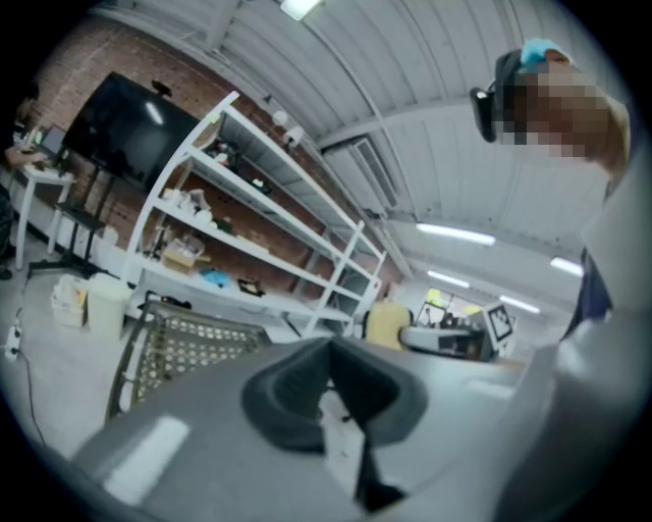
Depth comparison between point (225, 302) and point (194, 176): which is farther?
point (225, 302)
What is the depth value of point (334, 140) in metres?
about 1.51 metres
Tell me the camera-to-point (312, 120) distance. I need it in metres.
about 1.48 metres
